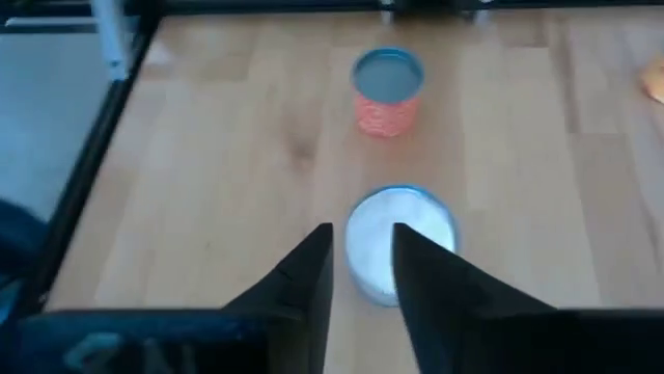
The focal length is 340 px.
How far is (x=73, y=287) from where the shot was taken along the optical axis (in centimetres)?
30.8

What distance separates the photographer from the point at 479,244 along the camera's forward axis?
0.283 m

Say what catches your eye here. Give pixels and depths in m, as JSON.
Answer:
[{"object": "white can", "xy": [371, 237], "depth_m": 0.200}, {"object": "orange-red patterned can", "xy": [387, 94], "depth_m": 0.290}]

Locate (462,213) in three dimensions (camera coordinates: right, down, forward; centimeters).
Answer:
(11.6, 2.5, 29.6)

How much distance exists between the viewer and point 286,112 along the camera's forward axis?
36.1cm

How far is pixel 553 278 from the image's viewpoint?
266 mm

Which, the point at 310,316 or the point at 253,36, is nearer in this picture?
the point at 310,316

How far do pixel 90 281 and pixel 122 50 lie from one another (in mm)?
269

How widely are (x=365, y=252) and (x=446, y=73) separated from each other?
250mm

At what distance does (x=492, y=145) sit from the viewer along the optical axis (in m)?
0.319

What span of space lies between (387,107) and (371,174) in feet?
0.213

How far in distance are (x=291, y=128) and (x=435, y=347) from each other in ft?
0.986

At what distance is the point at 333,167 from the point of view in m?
0.328

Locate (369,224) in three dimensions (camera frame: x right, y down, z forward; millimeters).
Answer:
(24, 24, 203)

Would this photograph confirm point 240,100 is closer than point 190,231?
No

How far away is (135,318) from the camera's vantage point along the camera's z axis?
3.4 cm

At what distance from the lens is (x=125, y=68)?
403 millimetres

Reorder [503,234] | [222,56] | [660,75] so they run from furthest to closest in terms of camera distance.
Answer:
[222,56], [660,75], [503,234]
